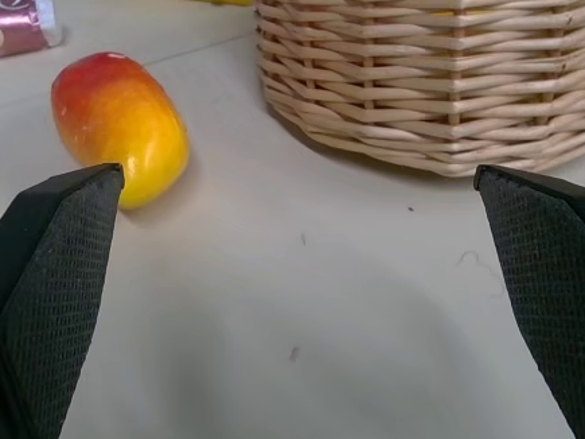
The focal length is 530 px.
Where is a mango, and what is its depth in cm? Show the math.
Pixel: (113, 112)
Endpoints: (80, 162), (160, 86)
Size in pixels = √((160 − 80)² + (162 − 86)²) = 110 px
True size ≈ 4.8 cm
Depth = focal length × true size ÷ size in pixels = 530 × 4.8 ÷ 110 = 23.1 cm
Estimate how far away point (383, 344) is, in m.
0.18
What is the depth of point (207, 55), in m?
0.35
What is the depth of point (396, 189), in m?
0.24
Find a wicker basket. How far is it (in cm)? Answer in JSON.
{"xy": [465, 11], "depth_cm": 19.5}
